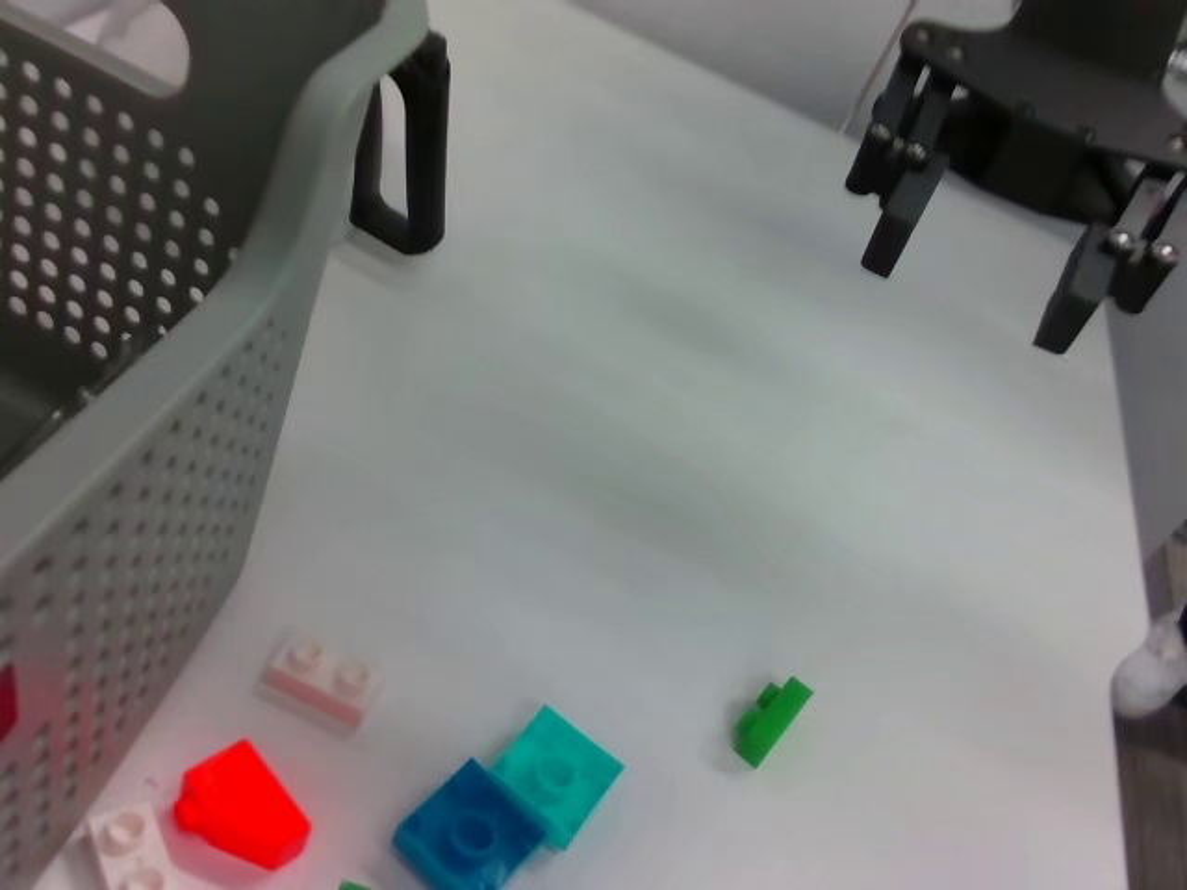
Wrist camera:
Operator: Taking x to grow rightward, would the offset dx = x_centre - x_object for the red block at (232, 805) be negative or positive?
Robot: positive
Operator: To narrow the gap between the red block at (232, 805) and the blue block at (559, 774) by nudging only the blue block at (559, 774), which side of the blue block at (559, 774) do you touch, left or right, in the camera's view?
Robot: right
